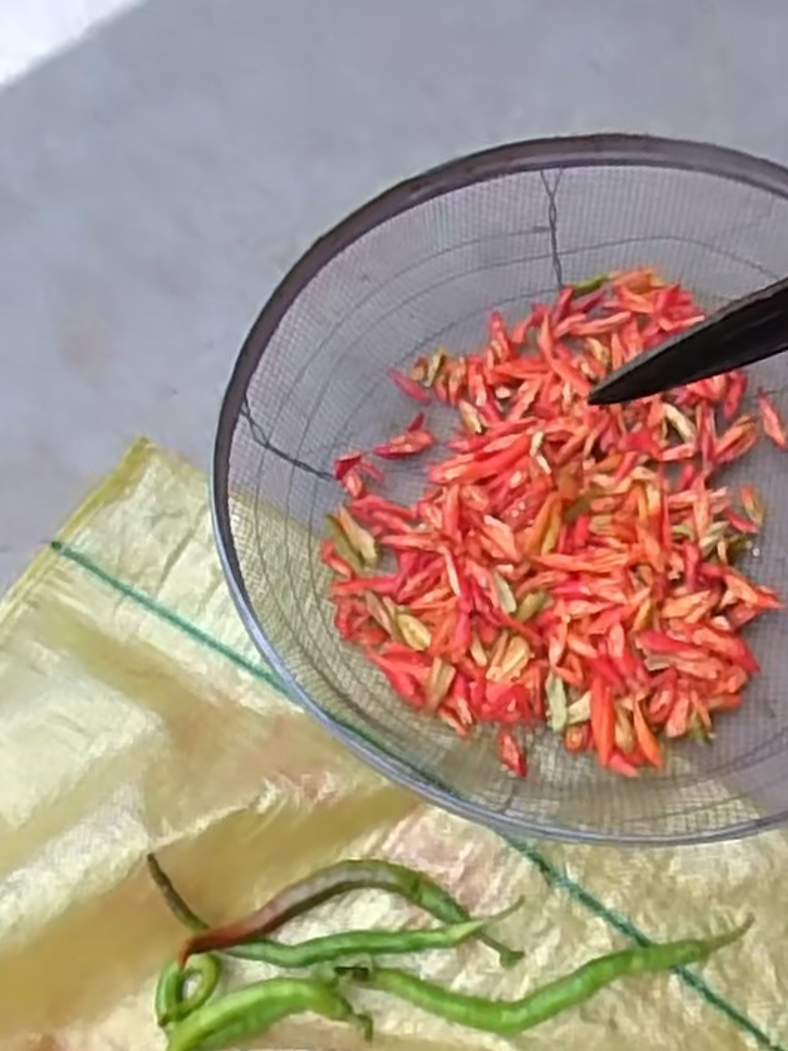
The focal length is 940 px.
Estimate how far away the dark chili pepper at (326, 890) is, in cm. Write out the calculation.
Edge pixels: (167, 904), (510, 911)
Physical span ≈ 19.5 cm
Span in pixels = √((510 - 167)² + (911 - 904)²) = 343 px
Depth = focal length · physical span / span in pixels = 940 · 19.5 / 343 = 53.4 cm
